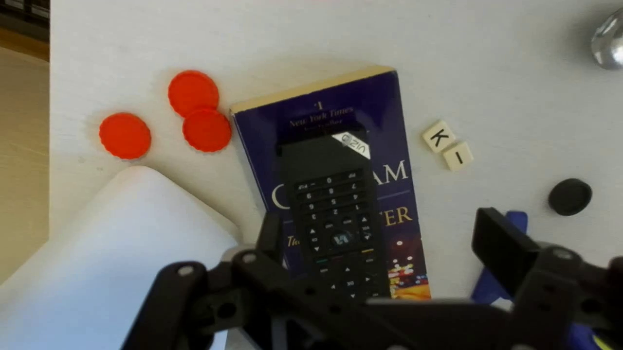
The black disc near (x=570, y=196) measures 1.2 inches across.
